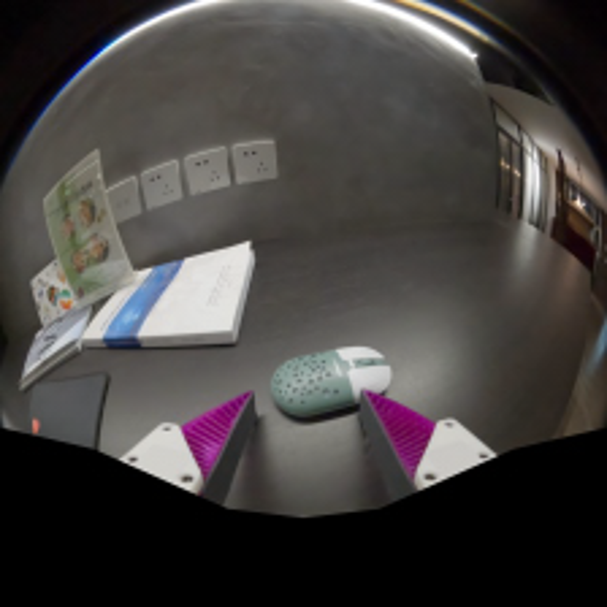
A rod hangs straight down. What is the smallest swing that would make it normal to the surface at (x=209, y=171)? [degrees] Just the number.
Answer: 90
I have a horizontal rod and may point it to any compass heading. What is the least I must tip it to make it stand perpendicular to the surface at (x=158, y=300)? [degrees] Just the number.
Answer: 89
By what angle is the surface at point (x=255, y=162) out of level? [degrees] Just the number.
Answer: 90
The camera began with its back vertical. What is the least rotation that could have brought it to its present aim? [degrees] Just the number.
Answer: 35
